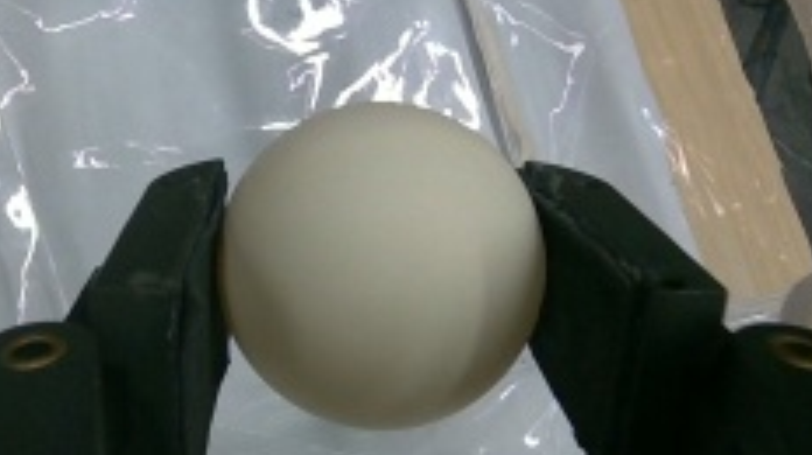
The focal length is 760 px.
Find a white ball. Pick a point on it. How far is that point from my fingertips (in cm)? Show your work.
Where the fingertips would meet: at (370, 222), depth: about 11.2 cm
White ball: at (379, 260), depth: about 8.1 cm
Forward = object depth - fingertip depth = 8.1 - 11.2 = -3.1 cm
Right of the fingertips: about -0.1 cm
Down from the fingertips: about 0.2 cm
Distance = sqrt(forward^2 + right^2 + down^2) = sqrt((-3.1)^2 + (-0.1)^2 + 0.2^2) = 3.1 cm
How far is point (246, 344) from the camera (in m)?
0.09
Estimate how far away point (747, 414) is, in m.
0.06
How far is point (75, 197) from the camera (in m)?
0.28
